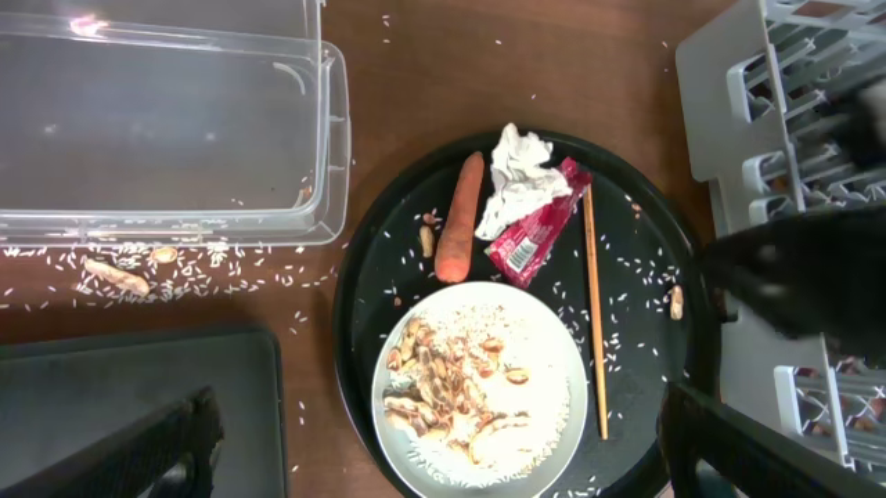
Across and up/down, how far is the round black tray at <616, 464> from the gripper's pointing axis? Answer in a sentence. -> The sideways and vertical offset from the gripper's axis to the round black tray at <616, 464> is 0.159 m right and 0.285 m down.
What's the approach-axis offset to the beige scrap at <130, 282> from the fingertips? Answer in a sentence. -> In the pointing direction, the distance still to close between the jaws and the beige scrap at <130, 282> is 0.234 m.
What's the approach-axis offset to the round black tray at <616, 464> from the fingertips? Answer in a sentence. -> In the pointing direction, the distance still to close between the jaws and the round black tray at <616, 464> is 0.211 m.
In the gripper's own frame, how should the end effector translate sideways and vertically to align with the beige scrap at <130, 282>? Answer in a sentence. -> To center the beige scrap at <130, 282> on the tool axis, the gripper moves 0.248 m left and 0.107 m down.
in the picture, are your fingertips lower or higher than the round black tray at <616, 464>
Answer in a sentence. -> The fingertips are higher in the picture.
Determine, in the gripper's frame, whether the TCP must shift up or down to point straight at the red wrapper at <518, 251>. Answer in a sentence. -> For pointing at the red wrapper at <518, 251>, the required vertical shift in the gripper's own frame is down.
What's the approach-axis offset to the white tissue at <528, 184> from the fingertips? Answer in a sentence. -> In the pointing direction, the distance still to close between the jaws and the white tissue at <528, 184> is 0.322 m.
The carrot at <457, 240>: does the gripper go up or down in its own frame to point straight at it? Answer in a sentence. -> To aim directly at the carrot at <457, 240>, the end effector must shift, in its own frame, down.
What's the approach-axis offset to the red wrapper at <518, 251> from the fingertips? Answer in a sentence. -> In the pointing direction, the distance still to close between the jaws and the red wrapper at <518, 251> is 0.301 m.
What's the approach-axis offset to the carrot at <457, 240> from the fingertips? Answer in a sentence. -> In the pointing direction, the distance still to close between the jaws and the carrot at <457, 240> is 0.278 m.
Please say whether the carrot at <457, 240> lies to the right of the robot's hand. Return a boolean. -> True
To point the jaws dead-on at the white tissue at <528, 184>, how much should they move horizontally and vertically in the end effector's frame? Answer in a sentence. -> Aligning the claw with the white tissue at <528, 184> in the gripper frame takes 0.076 m right and 0.055 m down.
